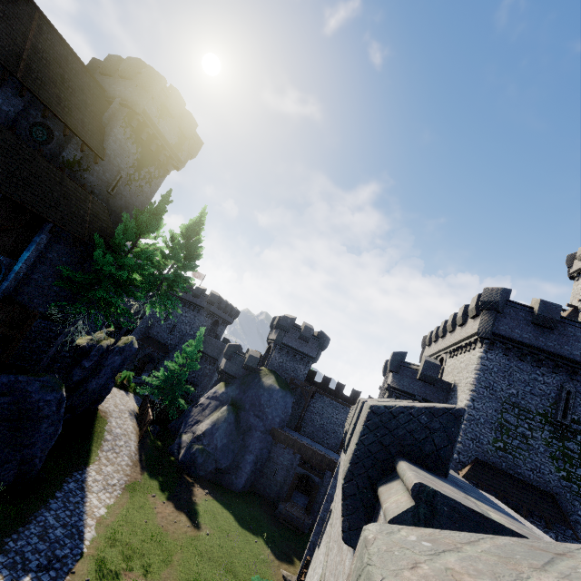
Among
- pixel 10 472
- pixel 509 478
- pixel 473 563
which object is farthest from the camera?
pixel 509 478

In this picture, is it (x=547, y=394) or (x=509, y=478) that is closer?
(x=509, y=478)

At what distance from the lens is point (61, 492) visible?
56.4ft

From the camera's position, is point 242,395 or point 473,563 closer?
point 473,563

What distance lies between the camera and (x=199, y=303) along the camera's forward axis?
4784 centimetres

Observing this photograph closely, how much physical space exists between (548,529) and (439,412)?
22.4 meters

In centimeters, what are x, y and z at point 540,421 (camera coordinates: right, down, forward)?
(1643, 861, 1908)

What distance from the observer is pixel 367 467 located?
4.11 meters

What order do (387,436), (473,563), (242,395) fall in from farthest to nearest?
(242,395) > (387,436) > (473,563)

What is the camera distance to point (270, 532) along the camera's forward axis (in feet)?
73.8

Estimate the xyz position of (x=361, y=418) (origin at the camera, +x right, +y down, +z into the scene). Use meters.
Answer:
(1.18, 2.13, 4.82)

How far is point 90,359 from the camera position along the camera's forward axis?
20641 mm

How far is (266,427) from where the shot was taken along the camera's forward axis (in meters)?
29.5

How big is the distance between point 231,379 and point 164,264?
1668 centimetres

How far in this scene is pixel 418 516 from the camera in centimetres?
276

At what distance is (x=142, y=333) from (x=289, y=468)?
3313 centimetres

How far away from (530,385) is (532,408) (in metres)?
1.46

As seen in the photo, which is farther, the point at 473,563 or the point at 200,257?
the point at 200,257

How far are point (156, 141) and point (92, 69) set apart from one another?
7503 millimetres

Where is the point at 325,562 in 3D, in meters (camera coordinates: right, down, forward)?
(0.81, 6.27, 6.70)

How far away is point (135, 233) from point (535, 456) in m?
29.4

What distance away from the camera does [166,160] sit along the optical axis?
88.3 feet

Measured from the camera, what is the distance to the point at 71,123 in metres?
18.9
